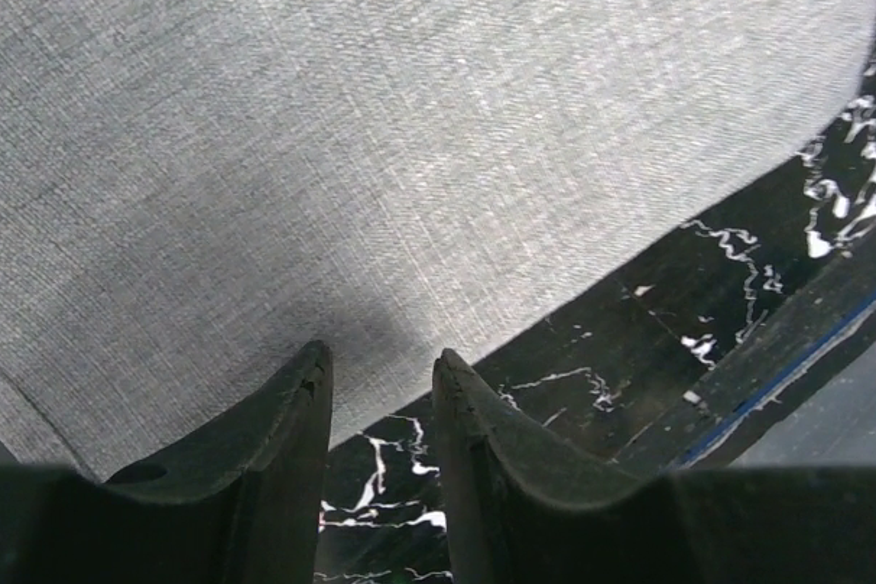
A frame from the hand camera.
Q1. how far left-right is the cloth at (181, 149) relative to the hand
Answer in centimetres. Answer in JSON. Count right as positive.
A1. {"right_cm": -4.0}

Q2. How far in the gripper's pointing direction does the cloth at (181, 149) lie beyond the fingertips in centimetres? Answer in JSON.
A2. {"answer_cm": 1.9}

